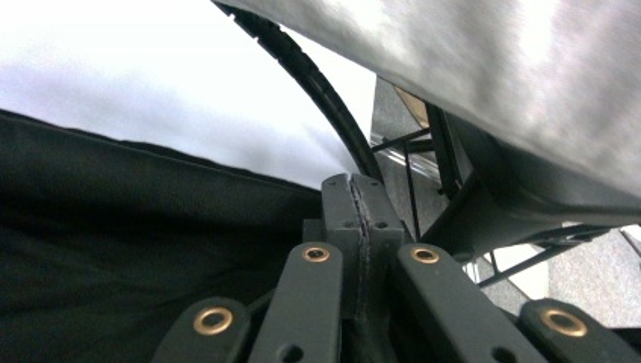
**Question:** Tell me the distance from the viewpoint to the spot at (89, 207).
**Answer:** 9.9 cm.

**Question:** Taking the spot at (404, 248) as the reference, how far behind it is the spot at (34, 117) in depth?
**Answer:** 4.6 cm.

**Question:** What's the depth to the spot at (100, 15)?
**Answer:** 15.8 cm.

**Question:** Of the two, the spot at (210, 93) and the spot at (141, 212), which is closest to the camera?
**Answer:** The spot at (141, 212).

